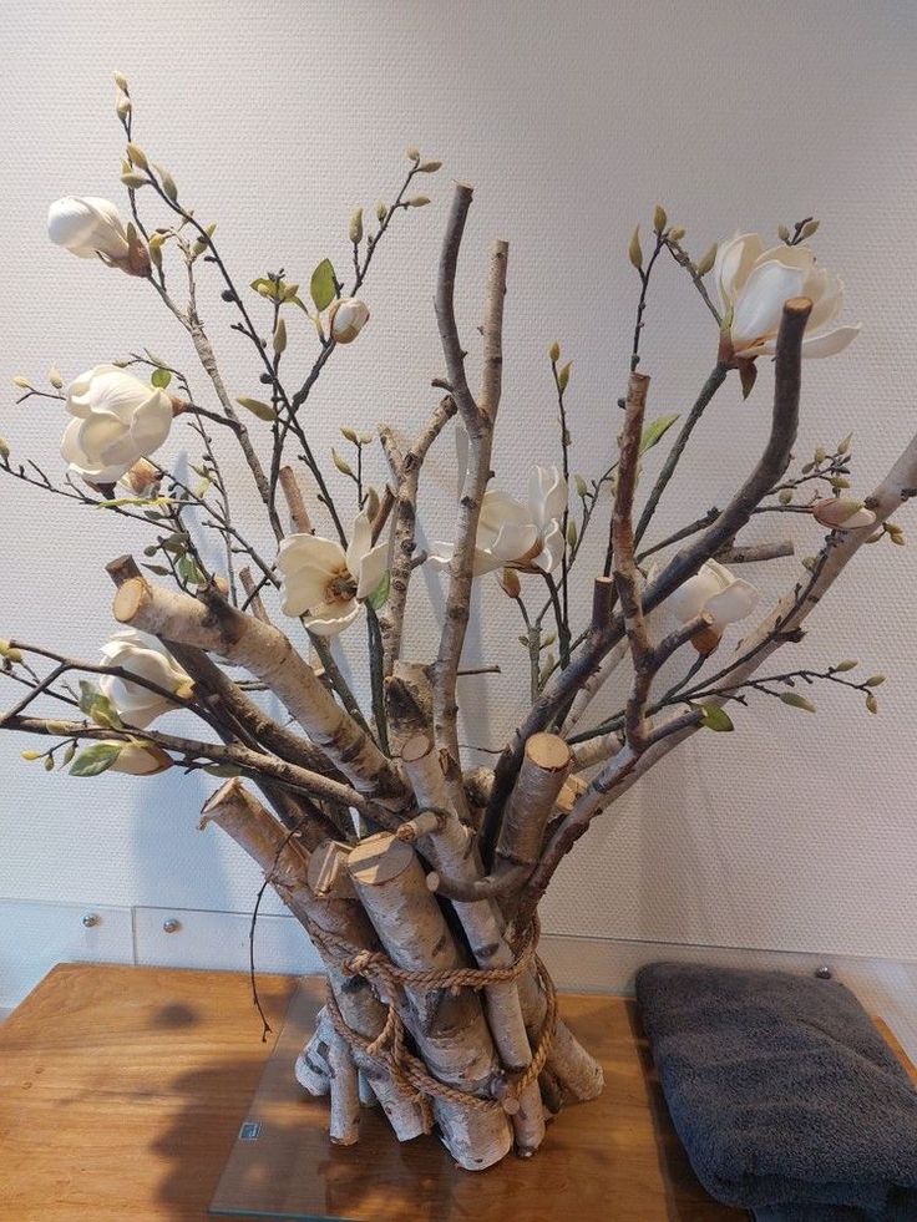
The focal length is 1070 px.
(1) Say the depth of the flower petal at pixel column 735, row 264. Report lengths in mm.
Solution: 774
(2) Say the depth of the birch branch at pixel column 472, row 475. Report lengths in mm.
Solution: 886
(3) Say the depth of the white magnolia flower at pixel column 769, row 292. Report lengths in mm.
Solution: 738
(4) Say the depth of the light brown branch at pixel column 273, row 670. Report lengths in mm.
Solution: 791
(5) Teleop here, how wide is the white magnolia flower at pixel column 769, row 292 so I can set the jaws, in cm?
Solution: 11.1
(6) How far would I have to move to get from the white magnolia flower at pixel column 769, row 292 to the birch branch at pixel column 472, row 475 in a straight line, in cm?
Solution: 27.3
